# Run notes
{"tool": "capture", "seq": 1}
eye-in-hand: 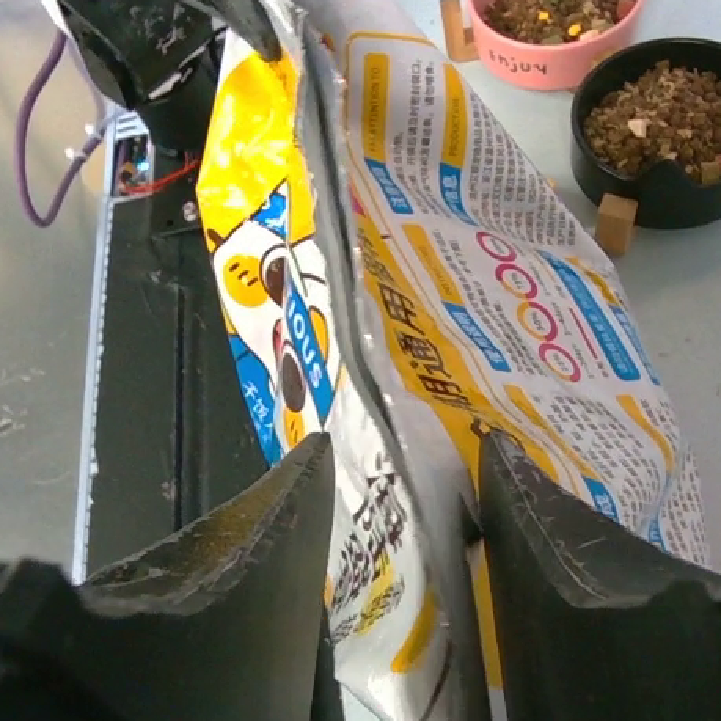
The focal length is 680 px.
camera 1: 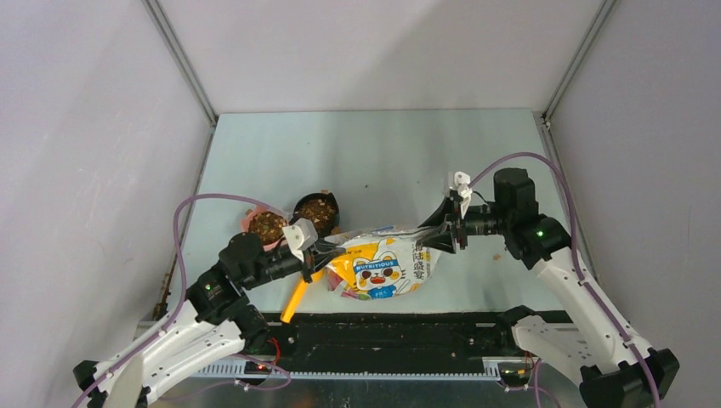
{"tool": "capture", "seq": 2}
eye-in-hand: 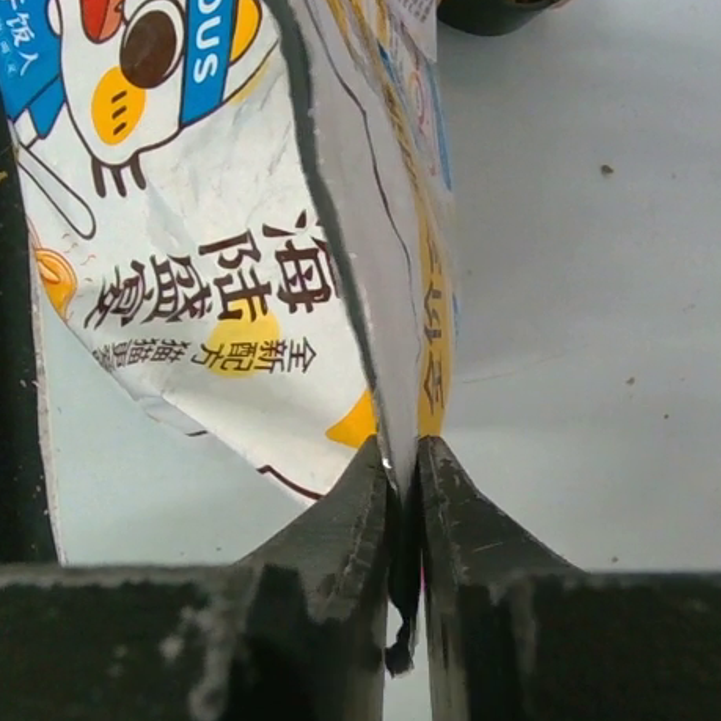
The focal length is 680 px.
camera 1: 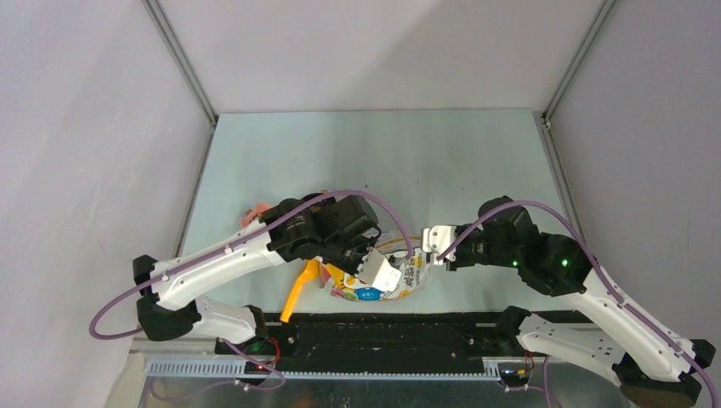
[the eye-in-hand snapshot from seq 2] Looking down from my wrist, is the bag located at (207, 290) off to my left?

yes

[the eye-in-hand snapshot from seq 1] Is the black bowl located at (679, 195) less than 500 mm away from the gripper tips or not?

yes

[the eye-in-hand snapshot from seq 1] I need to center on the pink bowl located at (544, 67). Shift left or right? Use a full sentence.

With the gripper as reference, the pink bowl located at (544, 67) sits to the right.

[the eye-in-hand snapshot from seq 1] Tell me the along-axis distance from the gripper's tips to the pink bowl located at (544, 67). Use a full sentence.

For the fingertips to be even with the pink bowl located at (544, 67), the arm must advance 383 mm.

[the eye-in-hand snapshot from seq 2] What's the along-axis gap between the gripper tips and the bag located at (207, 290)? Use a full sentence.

Measured along the approach axis, the fingertips are short of the bag located at (207, 290) by 59 mm.

